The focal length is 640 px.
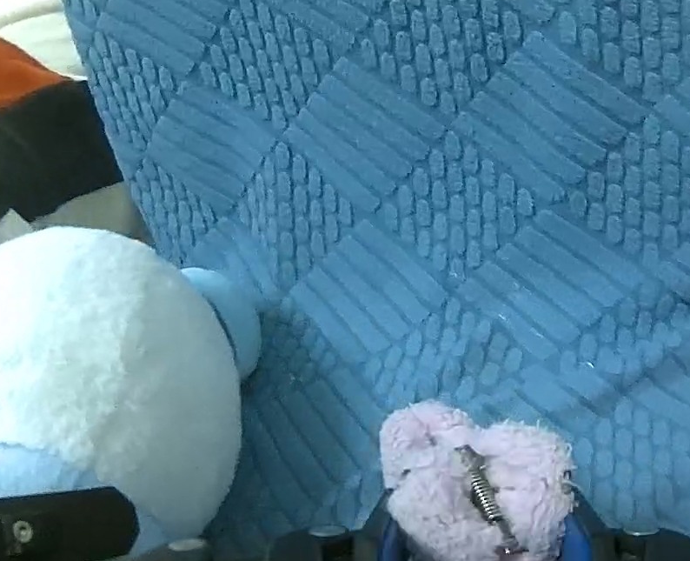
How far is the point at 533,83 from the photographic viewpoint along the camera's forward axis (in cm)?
24.2

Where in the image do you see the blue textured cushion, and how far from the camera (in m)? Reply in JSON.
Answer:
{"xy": [467, 116], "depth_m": 0.263}

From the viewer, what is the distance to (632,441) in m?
0.224

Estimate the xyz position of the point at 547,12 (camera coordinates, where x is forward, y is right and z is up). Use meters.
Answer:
(0.222, 0.072, 0.103)

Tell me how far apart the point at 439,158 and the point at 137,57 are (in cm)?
15.9

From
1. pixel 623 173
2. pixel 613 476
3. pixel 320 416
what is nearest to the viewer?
pixel 613 476

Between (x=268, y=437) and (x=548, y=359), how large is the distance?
130 mm

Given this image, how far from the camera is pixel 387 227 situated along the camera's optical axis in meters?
0.303

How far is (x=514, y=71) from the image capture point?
0.242m

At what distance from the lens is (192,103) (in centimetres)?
30.7

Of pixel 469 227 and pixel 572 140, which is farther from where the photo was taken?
pixel 469 227

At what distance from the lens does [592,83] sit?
0.231 metres

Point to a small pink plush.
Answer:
(477, 499)

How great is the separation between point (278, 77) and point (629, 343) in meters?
0.196

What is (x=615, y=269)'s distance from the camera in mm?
263

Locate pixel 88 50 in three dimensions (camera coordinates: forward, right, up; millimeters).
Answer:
(306, -138, 121)

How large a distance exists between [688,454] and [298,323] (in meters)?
0.195

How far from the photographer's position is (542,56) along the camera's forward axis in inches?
9.19

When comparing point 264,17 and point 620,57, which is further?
point 264,17
